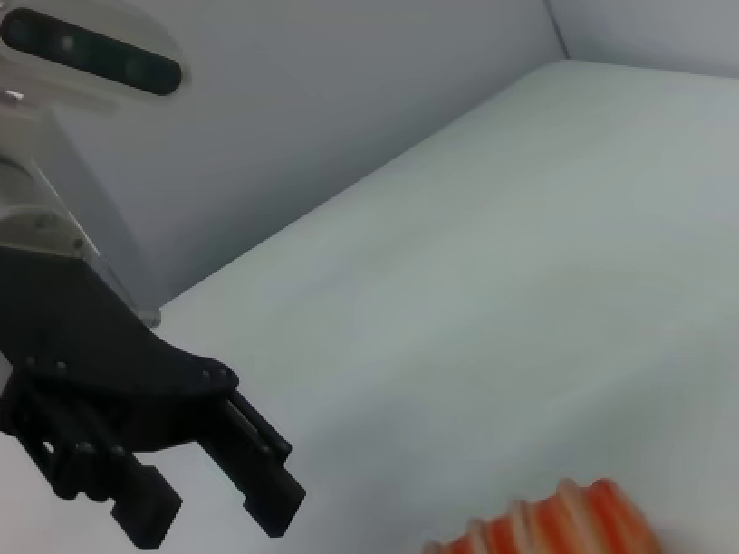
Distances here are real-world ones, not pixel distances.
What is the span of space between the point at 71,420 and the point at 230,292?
0.456 metres

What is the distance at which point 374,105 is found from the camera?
0.916m

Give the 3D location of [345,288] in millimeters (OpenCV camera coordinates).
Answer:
(-16, 8, 729)

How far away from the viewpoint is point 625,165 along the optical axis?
68.3 centimetres

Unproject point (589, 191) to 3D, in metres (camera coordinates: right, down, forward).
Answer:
(0.137, -0.054, 0.678)

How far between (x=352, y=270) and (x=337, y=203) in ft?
0.480

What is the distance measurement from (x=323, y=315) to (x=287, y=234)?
18.0 centimetres

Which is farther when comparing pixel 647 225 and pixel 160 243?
pixel 160 243

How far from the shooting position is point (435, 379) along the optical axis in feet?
1.869

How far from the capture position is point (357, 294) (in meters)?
0.711

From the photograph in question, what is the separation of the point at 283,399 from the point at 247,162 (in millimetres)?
313

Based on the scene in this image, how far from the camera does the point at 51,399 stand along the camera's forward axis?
1.223 ft

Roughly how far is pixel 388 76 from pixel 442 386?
417 millimetres

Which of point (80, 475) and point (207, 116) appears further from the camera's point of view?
point (207, 116)

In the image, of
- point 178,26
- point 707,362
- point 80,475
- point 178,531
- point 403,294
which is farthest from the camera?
point 178,26

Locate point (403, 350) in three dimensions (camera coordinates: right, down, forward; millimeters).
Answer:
(19, 41, 615)

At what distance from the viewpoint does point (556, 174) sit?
2.365 feet

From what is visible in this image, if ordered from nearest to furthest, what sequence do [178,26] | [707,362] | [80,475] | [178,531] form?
[80,475] < [707,362] < [178,531] < [178,26]

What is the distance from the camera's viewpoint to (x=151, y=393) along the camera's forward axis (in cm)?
37.9

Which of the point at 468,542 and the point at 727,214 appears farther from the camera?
the point at 727,214

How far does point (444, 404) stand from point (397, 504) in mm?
70

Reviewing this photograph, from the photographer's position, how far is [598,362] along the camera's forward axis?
20.09 inches

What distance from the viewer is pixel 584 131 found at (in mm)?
764
